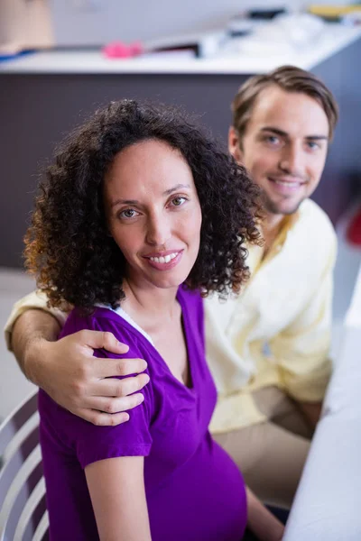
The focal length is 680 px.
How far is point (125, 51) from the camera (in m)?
2.537
